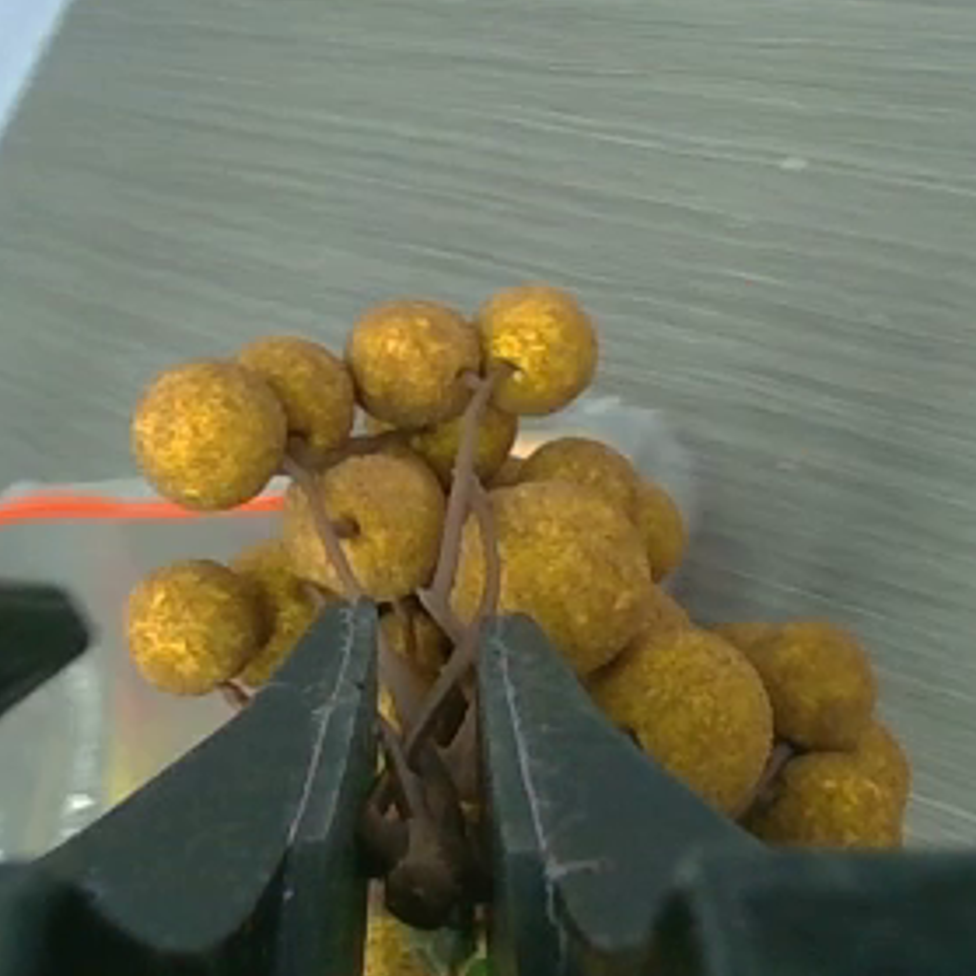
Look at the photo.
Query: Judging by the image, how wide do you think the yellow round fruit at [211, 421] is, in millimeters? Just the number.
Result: 22
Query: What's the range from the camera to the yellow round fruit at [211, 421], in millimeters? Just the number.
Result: 198
